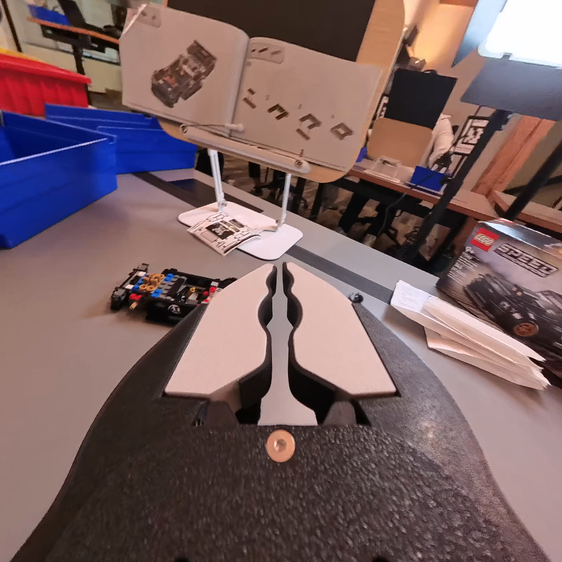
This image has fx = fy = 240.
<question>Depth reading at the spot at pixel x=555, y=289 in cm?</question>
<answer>Roughly 31.7cm.</answer>
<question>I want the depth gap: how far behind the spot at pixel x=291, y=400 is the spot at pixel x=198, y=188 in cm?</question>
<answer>Approximately 39.6cm.</answer>
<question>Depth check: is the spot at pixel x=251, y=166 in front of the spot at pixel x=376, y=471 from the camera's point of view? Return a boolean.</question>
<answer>false</answer>
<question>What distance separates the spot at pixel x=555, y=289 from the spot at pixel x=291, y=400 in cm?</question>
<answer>Somewhere around 38.4cm.</answer>
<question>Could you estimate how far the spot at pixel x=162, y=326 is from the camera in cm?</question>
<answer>I'd say 26.3cm.</answer>
